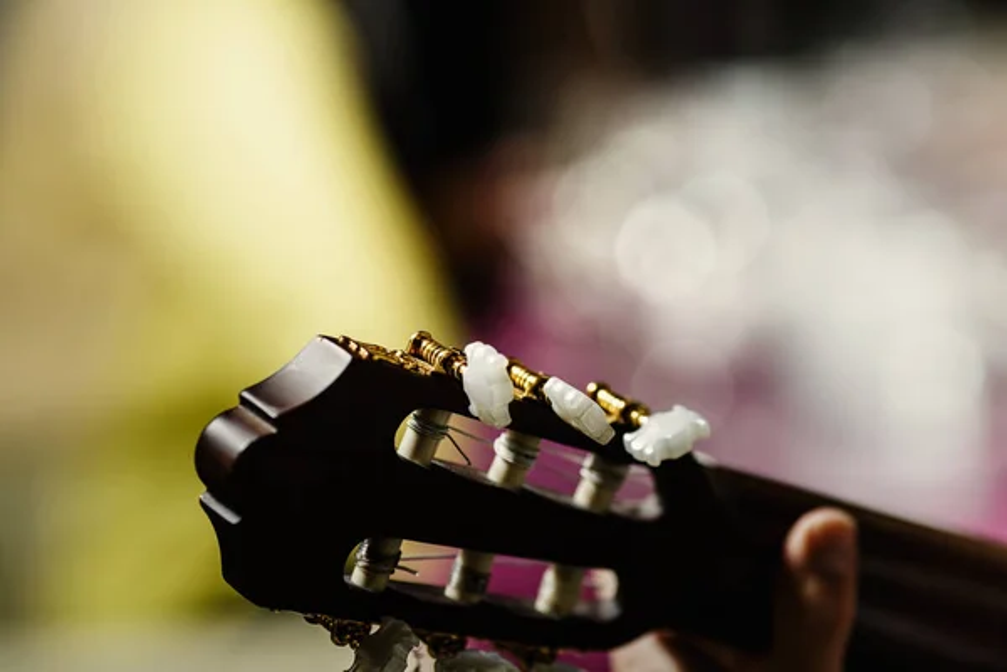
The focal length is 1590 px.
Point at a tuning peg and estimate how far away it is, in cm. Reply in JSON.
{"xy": [667, 435], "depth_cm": 44.3}
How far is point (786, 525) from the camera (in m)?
0.529
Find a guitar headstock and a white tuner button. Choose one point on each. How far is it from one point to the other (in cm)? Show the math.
Guitar headstock: pixel (393, 494), depth ≈ 43.1 cm
White tuner button: pixel (487, 385), depth ≈ 42.3 cm
Difference in the image plane ≈ 3.9 cm
Depth difference = 43.1 - 42.3 = 0.8 cm
Distance = √(difference in the image plane² + depth difference²) = √(3.9² + 0.8²) = 4.0 cm
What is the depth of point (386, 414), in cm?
42.2
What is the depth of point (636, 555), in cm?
49.8
